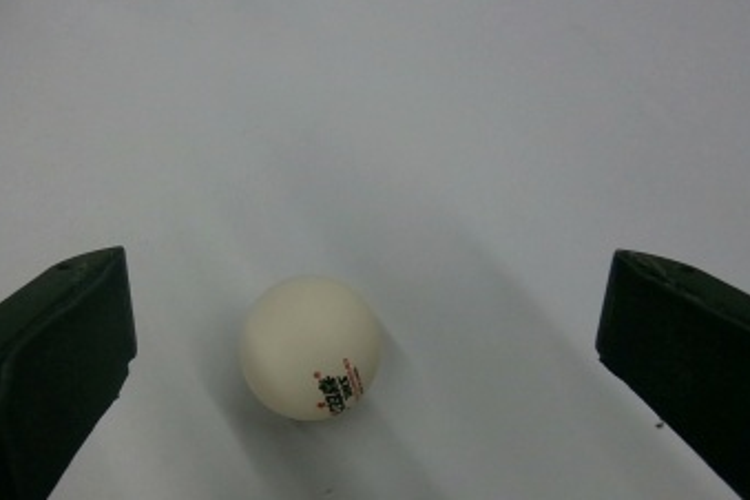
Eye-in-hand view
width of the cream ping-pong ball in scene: 0.04 metres
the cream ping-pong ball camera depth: 0.12 metres
